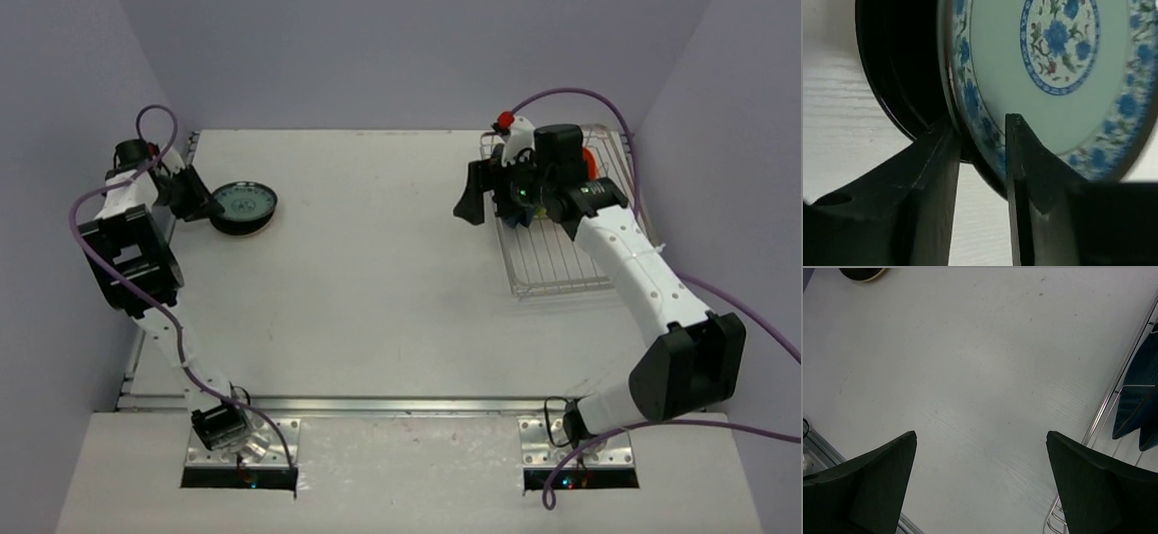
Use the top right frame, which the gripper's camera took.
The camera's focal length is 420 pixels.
In image terms, is the black plate at pixel 905,28 left of the end effector? (yes/no)
Yes
The blue-flowered plate at pixel 1064,17, left or right of the fingertips, and how much?
About 36 millimeters to the right, I think.
Depth reading at the blue-flowered plate at pixel 1064,17?
Close to 188 millimeters.
If I'm looking through this camera, how far away is the black plate at pixel 905,28?
About 161 millimeters.
